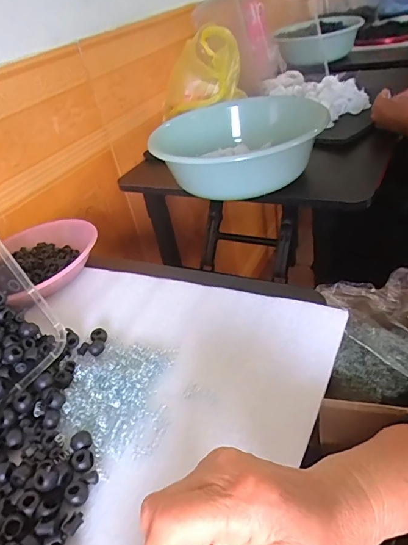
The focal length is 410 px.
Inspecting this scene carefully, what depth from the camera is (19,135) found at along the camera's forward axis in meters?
0.641

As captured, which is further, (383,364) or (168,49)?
(168,49)

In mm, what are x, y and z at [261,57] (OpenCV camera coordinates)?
(148, -549, 1054)

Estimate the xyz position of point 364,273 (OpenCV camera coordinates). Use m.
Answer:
(0.283, 0.001, 0.727)

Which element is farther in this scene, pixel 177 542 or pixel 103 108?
pixel 103 108

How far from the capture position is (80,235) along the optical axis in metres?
0.606

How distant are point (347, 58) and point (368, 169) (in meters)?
0.640

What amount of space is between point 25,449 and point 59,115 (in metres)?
0.553

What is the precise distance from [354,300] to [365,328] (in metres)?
0.045

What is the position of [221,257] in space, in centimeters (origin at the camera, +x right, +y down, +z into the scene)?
(7.6, -6.3, 178.1)

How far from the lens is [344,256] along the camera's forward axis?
0.706 m

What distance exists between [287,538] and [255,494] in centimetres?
2.4

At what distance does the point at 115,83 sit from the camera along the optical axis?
0.804 m

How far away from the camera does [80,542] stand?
29.2cm

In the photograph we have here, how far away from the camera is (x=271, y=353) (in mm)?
391

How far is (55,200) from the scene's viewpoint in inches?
28.08

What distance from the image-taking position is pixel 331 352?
379mm

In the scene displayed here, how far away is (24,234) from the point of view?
630mm

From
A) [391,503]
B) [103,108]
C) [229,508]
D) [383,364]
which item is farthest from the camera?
[103,108]

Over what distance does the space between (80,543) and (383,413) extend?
39.5 centimetres

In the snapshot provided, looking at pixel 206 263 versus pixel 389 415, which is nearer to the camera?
pixel 389 415

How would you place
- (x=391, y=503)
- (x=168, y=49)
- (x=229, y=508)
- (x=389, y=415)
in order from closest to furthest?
(x=229, y=508) < (x=391, y=503) < (x=389, y=415) < (x=168, y=49)

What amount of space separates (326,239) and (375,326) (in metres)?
0.158
